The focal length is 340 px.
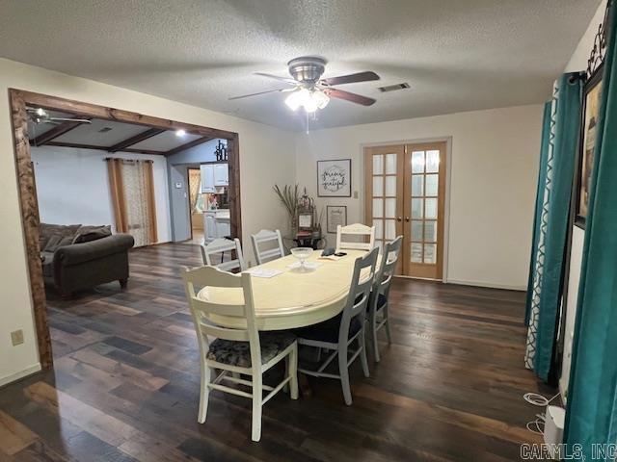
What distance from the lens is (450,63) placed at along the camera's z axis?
261 cm

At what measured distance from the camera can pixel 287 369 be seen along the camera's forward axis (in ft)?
7.21

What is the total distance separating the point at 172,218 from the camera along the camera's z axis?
8.59m

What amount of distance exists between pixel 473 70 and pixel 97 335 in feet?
13.7

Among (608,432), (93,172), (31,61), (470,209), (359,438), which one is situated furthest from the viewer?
(93,172)

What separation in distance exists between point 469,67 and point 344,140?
8.73ft

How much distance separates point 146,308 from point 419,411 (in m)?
3.23

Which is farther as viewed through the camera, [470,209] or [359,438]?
[470,209]

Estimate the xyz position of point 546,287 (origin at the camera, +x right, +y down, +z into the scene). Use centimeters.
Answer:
(161, 38, 227)

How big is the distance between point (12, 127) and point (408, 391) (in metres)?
3.34

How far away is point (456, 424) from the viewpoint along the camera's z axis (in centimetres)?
194

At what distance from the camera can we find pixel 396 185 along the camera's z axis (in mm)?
5008

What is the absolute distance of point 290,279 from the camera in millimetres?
2391

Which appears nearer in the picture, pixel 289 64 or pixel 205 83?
pixel 289 64

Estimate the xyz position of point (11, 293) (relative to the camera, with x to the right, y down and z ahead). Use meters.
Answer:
(-2.18, 0.46, 2.46)

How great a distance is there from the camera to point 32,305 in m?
2.58

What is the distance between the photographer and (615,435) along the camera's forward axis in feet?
3.54

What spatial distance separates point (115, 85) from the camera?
3051 millimetres

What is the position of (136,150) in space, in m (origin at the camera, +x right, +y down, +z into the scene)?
(-4.01, -1.88, 7.82)

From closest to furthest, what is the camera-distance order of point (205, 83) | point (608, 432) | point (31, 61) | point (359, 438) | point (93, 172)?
point (608, 432) → point (359, 438) → point (31, 61) → point (205, 83) → point (93, 172)

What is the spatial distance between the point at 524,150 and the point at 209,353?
429cm

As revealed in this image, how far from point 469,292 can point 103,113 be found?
4.54 meters

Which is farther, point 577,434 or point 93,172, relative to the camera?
point 93,172
